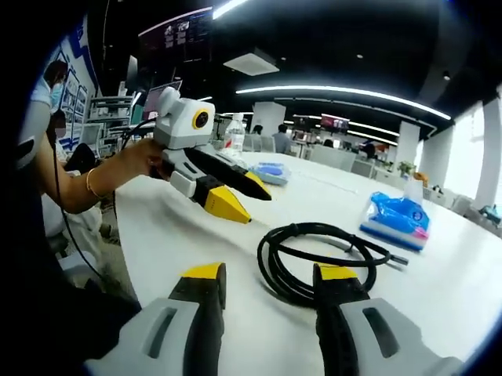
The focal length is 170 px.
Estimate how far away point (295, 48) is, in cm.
238.0
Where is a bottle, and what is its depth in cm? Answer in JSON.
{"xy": [234, 133], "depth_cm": 46.2}
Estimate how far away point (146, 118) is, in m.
0.749
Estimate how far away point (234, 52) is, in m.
2.580
